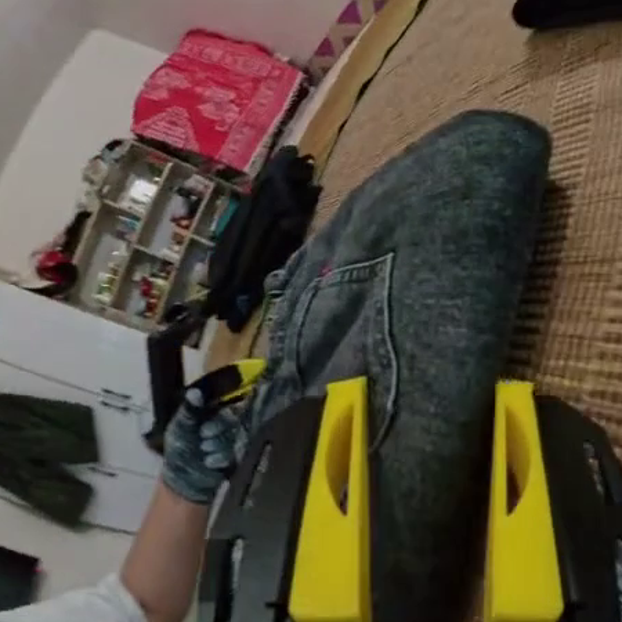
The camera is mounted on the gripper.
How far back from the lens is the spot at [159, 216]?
3.41m

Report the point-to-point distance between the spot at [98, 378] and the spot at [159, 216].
1.43m

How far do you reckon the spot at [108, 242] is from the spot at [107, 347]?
1.00m

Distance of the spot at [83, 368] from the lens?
2.70m

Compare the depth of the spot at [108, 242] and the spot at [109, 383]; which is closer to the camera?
the spot at [109, 383]

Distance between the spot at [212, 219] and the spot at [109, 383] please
1.57m

